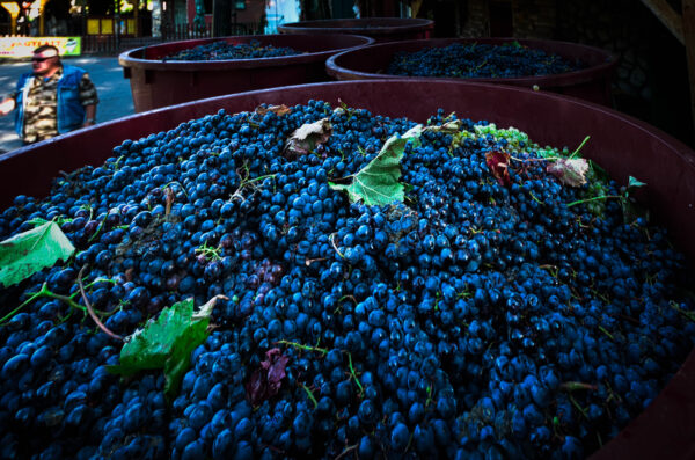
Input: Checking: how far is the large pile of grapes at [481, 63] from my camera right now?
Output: ~6.9 feet
